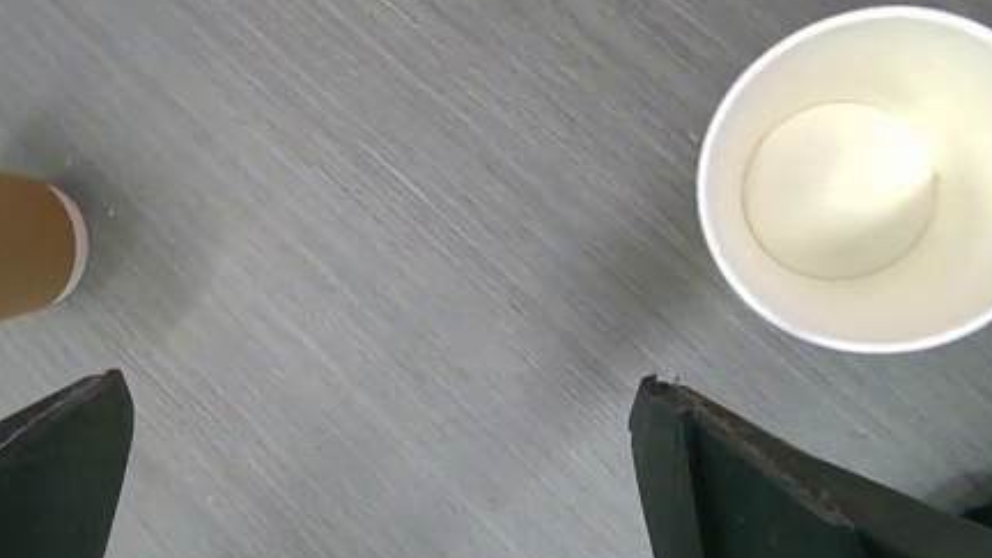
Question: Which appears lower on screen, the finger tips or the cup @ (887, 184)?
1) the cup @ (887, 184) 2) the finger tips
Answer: 2)

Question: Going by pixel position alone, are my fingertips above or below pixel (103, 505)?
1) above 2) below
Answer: 1)

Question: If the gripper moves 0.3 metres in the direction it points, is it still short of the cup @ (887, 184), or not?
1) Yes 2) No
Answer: 2)

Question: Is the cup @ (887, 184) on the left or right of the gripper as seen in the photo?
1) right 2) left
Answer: 1)

